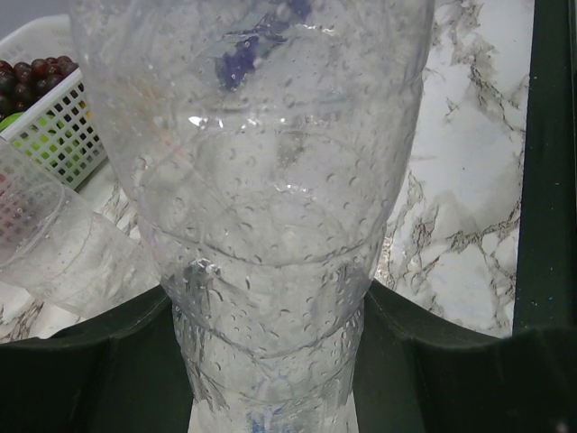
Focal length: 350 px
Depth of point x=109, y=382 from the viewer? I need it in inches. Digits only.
2.5

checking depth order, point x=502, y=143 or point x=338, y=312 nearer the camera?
point x=338, y=312

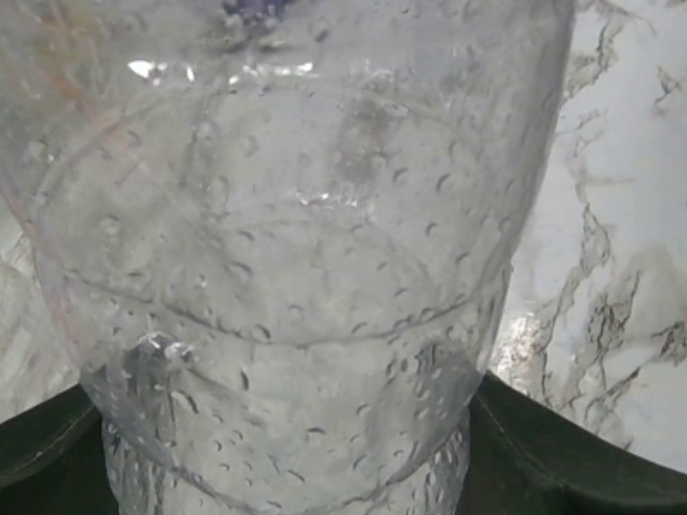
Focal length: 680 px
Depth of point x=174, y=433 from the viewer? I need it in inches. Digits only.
2.4

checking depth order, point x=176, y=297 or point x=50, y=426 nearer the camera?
point x=176, y=297

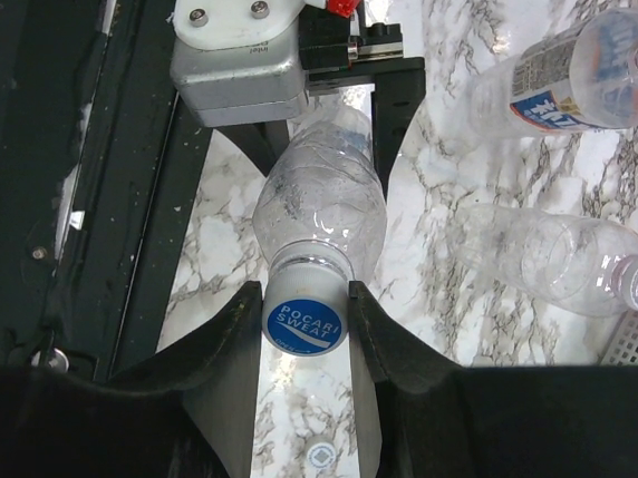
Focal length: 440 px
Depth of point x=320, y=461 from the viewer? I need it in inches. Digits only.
17.2

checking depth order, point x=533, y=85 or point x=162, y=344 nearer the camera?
point x=533, y=85

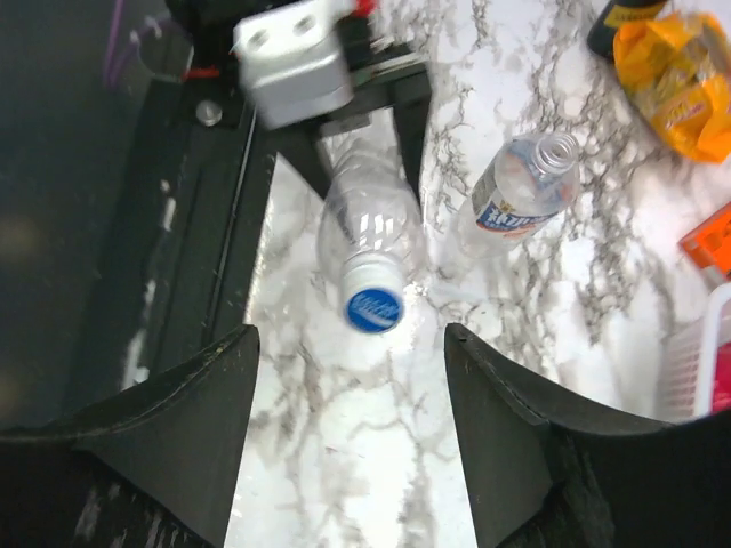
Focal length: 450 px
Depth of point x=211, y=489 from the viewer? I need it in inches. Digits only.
4.1

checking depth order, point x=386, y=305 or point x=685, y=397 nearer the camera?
point x=386, y=305

